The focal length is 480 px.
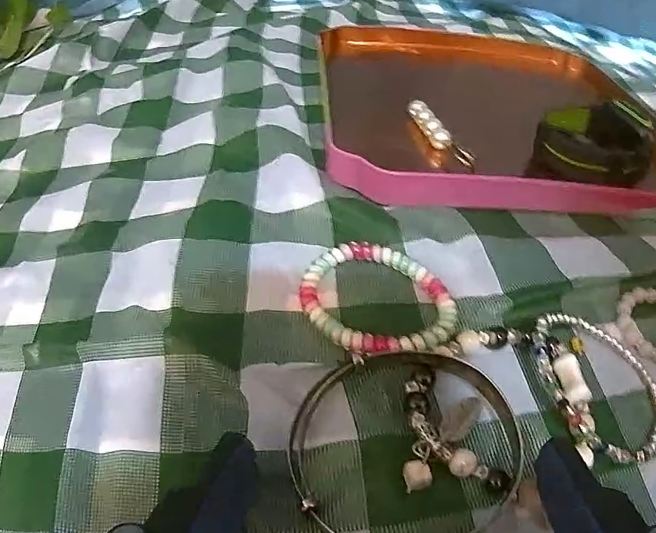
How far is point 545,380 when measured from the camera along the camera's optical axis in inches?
5.61

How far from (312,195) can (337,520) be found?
0.450ft

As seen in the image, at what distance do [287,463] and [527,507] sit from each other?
69 millimetres

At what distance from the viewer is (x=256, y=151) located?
0.764 feet

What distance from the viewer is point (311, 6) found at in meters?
0.492

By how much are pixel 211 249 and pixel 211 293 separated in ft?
0.076

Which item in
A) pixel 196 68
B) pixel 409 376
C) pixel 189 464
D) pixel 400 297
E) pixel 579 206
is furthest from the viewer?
pixel 196 68

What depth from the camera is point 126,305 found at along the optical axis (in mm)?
162

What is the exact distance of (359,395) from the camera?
139mm

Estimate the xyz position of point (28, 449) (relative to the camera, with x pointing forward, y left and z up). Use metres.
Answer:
(0.121, 0.098, -0.054)

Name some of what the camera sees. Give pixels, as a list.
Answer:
- metal bangle (403, 455)

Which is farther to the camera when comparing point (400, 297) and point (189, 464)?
point (400, 297)

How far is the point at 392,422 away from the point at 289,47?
0.317 metres

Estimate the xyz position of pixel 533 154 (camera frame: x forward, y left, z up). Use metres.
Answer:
(0.254, -0.118, 0.068)

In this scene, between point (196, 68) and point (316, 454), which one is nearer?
point (316, 454)

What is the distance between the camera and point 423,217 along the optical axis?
20.0 cm

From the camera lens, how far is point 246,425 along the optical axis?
13.1cm

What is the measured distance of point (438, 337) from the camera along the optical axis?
150 millimetres
